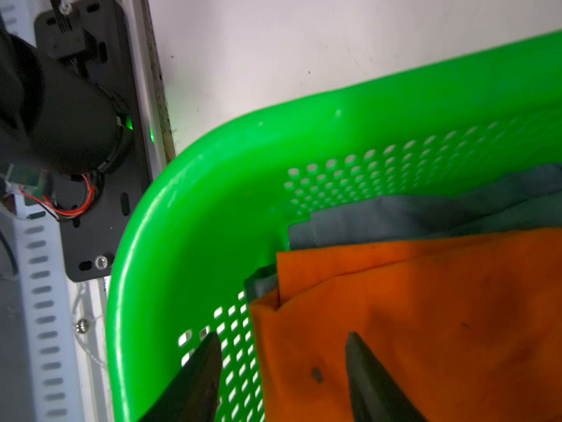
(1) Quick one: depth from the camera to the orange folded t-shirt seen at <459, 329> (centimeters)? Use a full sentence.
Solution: From where the picture was taken, the orange folded t-shirt seen at <459, 329> is about 12.7 cm away.
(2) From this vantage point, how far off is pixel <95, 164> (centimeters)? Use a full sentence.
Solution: From the lens, pixel <95, 164> is about 15.8 cm away.
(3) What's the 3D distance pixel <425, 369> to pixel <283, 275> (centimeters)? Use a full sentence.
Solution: The distance separating pixel <425, 369> and pixel <283, 275> is roughly 8.6 cm.
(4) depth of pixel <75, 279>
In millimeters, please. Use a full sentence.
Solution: Relative to the camera, pixel <75, 279> sits at a depth of 172 mm.
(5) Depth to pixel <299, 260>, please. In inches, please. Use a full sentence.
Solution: Pixel <299, 260> lies at roughly 5.2 in from the camera.
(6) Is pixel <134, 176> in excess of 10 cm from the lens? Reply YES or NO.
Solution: YES
